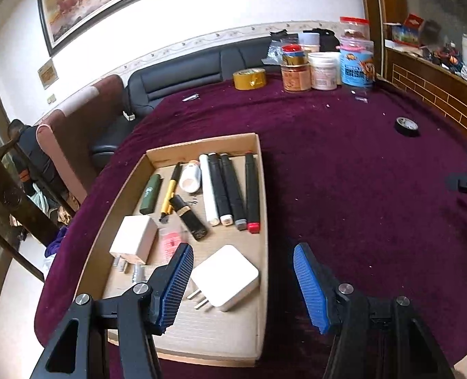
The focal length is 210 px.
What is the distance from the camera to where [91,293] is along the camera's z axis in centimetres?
18.3

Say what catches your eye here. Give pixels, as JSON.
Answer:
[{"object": "cardboard tray", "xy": [263, 237]}]

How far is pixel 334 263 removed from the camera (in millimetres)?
180

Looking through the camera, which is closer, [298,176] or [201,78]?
[298,176]

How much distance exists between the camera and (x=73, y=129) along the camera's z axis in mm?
1017

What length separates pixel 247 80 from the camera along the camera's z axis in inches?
23.18

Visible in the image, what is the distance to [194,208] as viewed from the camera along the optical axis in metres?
0.271

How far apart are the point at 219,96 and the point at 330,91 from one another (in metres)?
0.330

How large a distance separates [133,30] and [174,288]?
6.659ft

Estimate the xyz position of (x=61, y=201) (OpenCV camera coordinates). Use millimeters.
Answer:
(-794, 50, 722)

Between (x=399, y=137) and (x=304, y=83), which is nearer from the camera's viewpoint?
(x=399, y=137)

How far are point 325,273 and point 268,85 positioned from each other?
2.116 ft

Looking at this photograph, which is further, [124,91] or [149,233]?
[124,91]

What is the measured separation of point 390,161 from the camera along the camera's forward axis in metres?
0.262

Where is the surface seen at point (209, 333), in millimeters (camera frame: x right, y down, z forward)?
(-23, 129, 156)

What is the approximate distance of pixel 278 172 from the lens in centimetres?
29.6

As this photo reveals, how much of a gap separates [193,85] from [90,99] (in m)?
0.794

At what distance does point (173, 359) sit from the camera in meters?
0.110
